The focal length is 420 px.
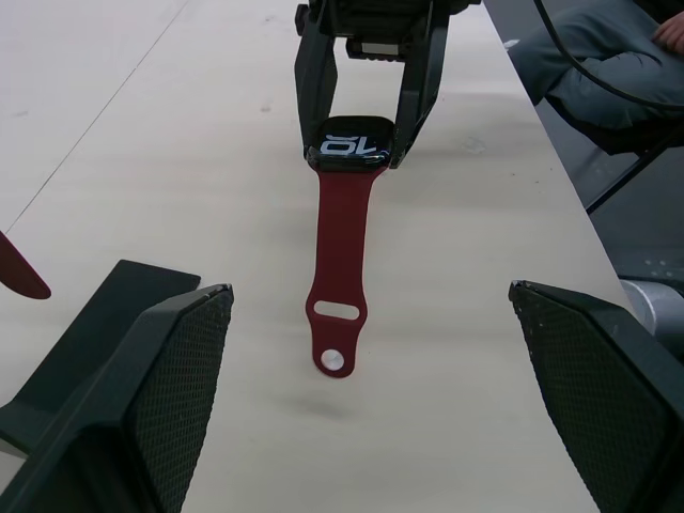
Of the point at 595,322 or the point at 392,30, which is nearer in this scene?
the point at 595,322

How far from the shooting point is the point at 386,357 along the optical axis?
21.6 cm

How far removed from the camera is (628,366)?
64mm

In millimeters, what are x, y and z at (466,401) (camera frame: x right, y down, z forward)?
(63, 68, 202)

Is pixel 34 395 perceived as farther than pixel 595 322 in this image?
Yes

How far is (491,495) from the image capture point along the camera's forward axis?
17.4 cm

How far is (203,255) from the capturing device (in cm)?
27.0

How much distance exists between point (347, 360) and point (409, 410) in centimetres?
4.8

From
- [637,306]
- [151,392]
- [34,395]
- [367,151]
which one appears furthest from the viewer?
[637,306]

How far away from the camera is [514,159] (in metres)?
0.331

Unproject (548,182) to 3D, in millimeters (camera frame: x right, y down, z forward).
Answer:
(163, -60, 316)

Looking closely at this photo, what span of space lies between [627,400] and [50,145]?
1.369ft

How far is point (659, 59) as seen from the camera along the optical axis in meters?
0.930

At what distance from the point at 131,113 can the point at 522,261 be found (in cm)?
34.7

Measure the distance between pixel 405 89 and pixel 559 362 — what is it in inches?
4.86

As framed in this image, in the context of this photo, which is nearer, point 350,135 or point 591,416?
point 591,416

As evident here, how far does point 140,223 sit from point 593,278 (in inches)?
11.86

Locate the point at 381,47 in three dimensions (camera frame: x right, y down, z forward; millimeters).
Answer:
(21, -100, 194)

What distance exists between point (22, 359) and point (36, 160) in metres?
0.188

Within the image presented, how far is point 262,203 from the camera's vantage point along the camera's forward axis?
11.70 inches

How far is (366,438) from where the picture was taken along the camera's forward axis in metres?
0.191

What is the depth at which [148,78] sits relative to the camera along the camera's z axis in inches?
16.27

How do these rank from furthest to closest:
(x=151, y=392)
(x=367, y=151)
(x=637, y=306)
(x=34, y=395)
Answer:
(x=637, y=306) > (x=34, y=395) > (x=367, y=151) > (x=151, y=392)
